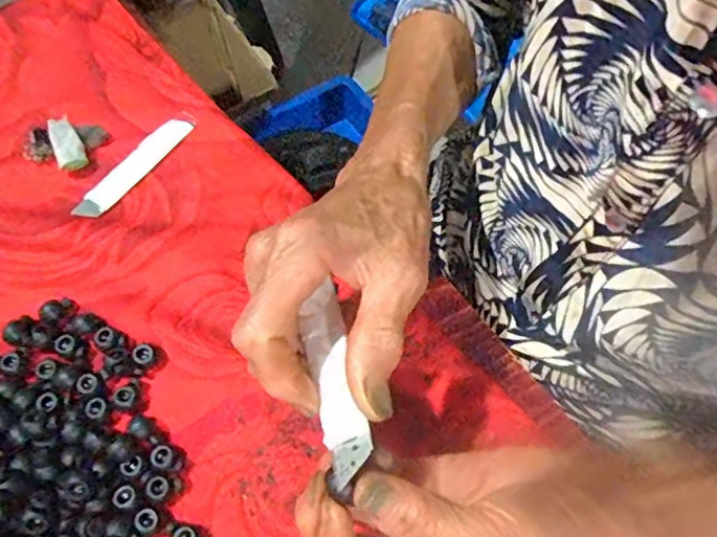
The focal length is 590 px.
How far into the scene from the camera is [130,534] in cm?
29.0

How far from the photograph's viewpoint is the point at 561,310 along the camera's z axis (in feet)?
1.107

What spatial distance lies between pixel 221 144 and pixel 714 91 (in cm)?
30.1

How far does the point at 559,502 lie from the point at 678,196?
0.135 metres

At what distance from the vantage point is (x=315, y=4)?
1799 millimetres

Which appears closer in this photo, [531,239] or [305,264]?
[305,264]

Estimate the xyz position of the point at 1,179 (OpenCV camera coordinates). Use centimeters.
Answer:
(-24.5, -6.1, 39.4)

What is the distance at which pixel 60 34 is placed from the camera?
0.460 meters

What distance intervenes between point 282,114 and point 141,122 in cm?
35.5

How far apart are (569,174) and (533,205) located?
4.0cm

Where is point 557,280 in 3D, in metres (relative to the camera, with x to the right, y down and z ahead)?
(0.112, 0.007, 0.337)

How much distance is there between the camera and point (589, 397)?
1.192 feet

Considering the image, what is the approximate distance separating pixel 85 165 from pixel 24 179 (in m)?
0.041

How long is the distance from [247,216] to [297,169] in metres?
0.374

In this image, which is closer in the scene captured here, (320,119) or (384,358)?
(384,358)

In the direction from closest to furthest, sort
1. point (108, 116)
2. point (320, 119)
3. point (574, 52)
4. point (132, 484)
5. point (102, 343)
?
point (574, 52) < point (132, 484) < point (102, 343) < point (108, 116) < point (320, 119)

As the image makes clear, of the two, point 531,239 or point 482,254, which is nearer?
point 531,239

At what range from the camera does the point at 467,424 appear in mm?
327

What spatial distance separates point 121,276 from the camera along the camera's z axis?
363 mm

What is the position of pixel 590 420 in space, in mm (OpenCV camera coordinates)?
(150, 99, 384)

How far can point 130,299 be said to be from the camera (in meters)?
0.356

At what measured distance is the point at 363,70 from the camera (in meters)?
1.117

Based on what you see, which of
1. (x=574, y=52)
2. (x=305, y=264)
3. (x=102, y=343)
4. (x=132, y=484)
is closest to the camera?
(x=305, y=264)
